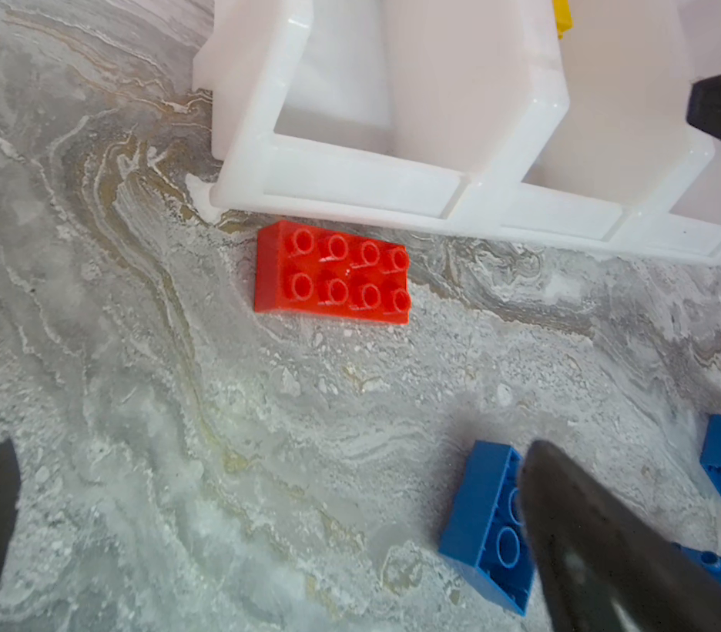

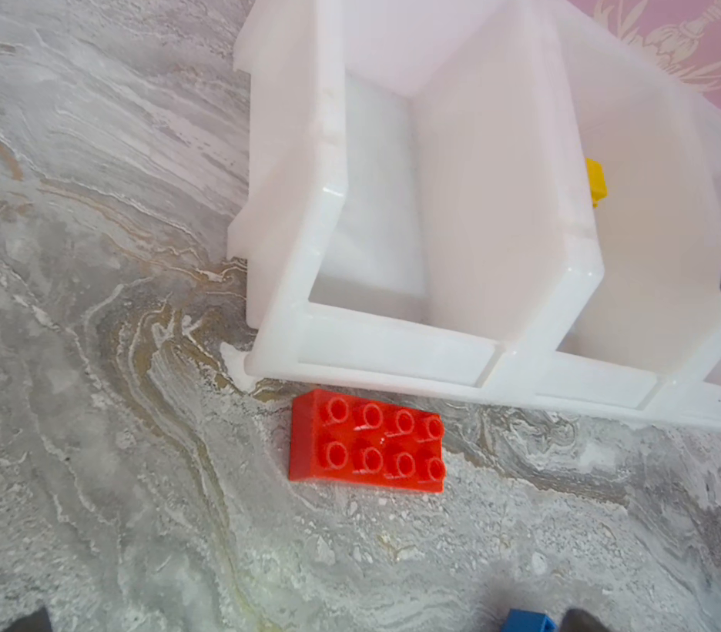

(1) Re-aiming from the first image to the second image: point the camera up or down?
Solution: up
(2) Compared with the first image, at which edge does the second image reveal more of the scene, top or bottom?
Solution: top
